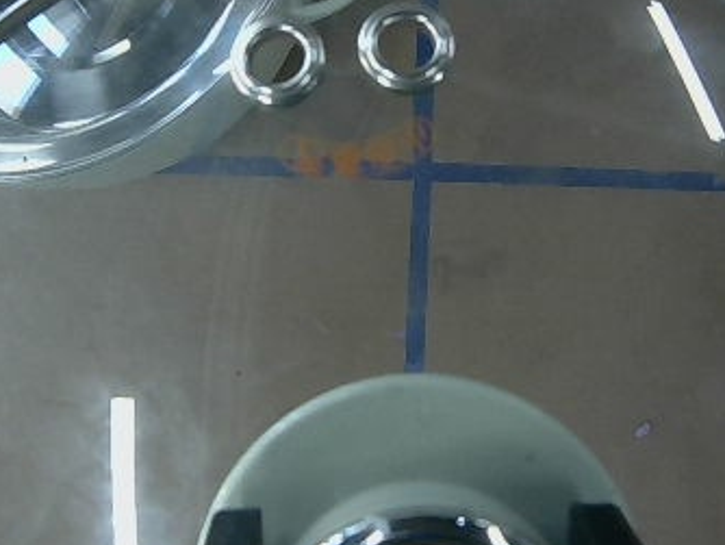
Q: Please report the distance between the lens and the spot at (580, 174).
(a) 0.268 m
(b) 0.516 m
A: (b)
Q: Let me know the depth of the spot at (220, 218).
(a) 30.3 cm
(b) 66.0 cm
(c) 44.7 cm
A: (c)
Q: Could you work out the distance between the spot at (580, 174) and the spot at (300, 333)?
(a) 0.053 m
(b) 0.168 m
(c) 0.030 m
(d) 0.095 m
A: (b)
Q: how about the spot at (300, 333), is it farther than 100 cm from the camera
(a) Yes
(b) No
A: (b)
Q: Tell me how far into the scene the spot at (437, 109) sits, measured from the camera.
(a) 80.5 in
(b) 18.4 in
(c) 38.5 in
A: (b)
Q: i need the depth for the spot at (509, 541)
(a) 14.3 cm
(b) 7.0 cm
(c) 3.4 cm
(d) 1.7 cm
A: (a)
